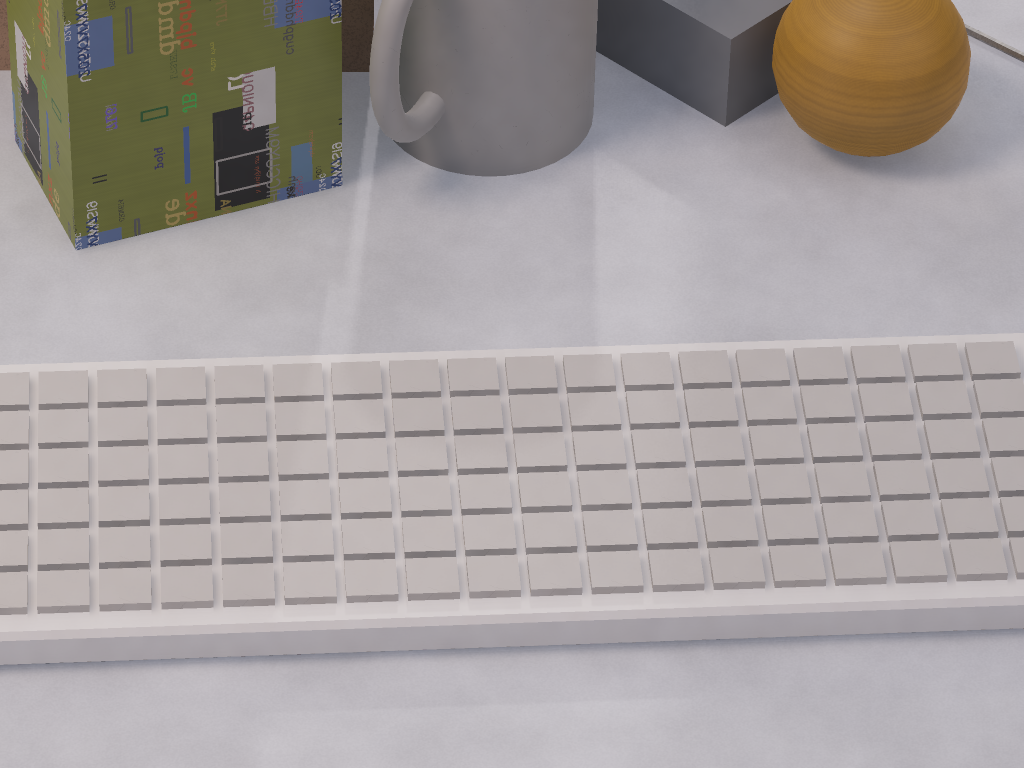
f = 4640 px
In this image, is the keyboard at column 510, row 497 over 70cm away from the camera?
Yep
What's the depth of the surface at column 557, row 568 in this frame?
Approx. 144cm
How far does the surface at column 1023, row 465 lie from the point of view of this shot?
Approx. 148cm
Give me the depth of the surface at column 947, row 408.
Approx. 150cm
